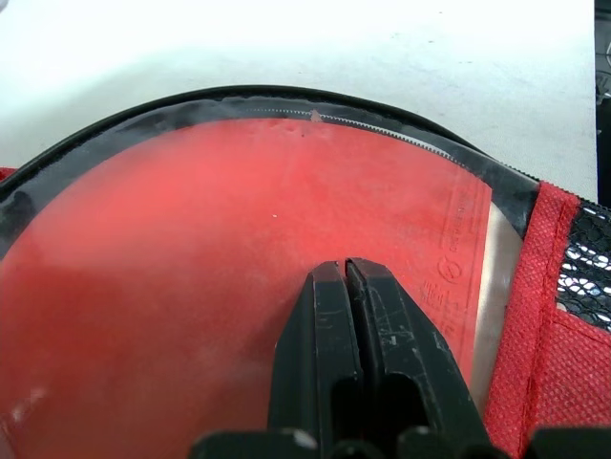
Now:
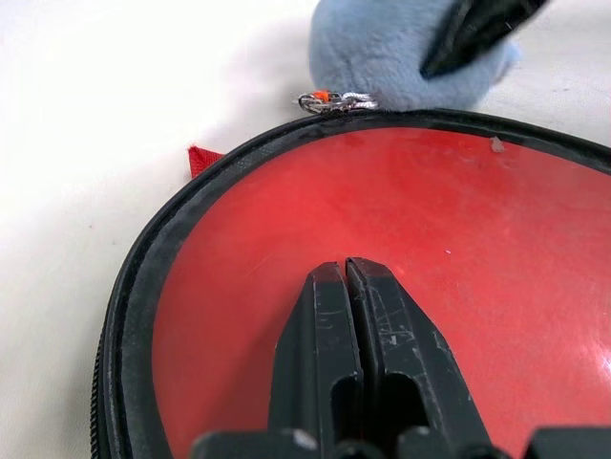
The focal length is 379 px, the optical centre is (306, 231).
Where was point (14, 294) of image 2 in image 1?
out of view
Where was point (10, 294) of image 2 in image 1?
out of view
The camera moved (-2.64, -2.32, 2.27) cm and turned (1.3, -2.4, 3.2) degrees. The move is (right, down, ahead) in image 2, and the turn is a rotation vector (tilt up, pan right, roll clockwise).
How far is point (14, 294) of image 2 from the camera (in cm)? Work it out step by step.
Same point in image 1: out of view, so can't triangulate
Depth by eye ≈ 13.0 cm
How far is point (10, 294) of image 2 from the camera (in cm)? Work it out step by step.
Same point in image 1: out of view, so can't triangulate
Depth by eye ≈ 13.0 cm
